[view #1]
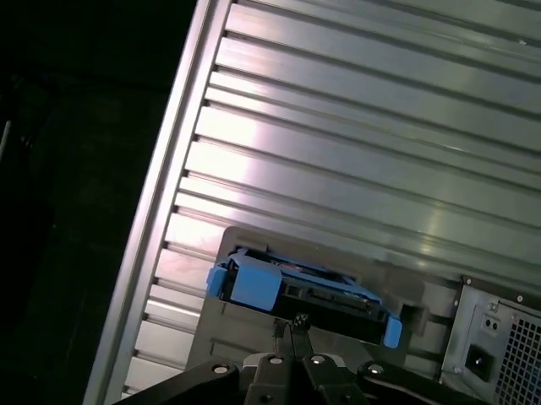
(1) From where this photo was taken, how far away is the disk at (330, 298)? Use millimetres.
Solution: 201 mm
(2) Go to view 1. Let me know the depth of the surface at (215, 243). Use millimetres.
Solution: 355 mm
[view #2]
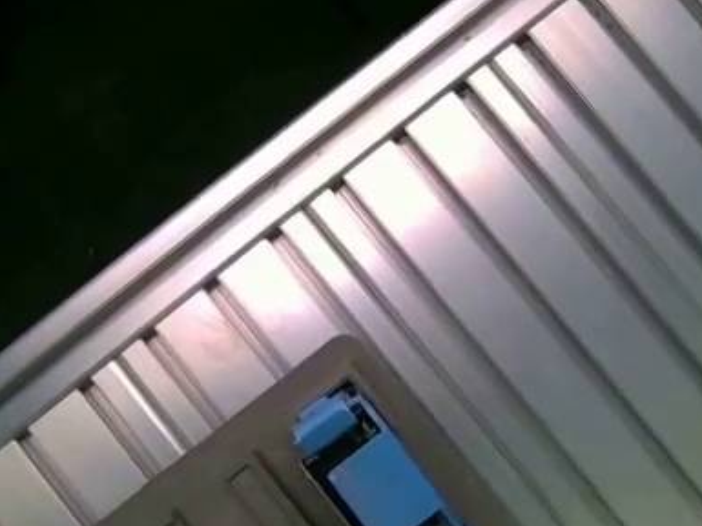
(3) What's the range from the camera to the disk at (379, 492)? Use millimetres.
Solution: 190 mm
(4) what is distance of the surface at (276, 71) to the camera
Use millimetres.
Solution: 1214 mm
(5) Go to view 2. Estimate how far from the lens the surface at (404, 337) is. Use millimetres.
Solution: 353 mm
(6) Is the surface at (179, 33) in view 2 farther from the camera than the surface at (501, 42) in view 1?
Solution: yep
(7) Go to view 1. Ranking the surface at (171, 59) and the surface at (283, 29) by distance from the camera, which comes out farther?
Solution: the surface at (171, 59)
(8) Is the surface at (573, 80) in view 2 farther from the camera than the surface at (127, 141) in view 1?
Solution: nope
